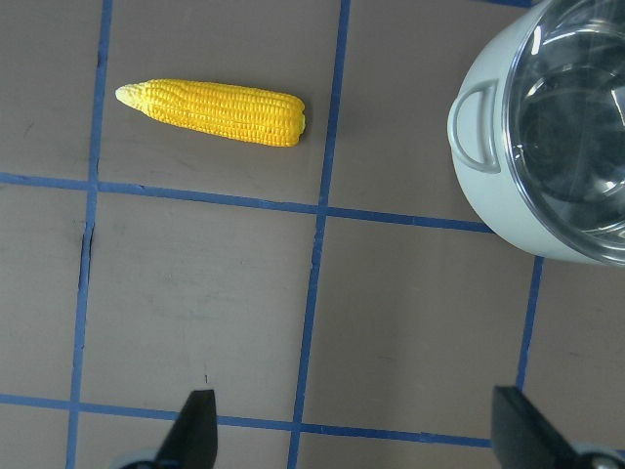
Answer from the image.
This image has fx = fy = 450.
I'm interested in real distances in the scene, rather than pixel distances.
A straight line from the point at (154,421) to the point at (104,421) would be 5.4 centimeters long.
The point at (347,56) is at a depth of 46.6 centimeters.
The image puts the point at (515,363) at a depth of 49.6 centimeters.
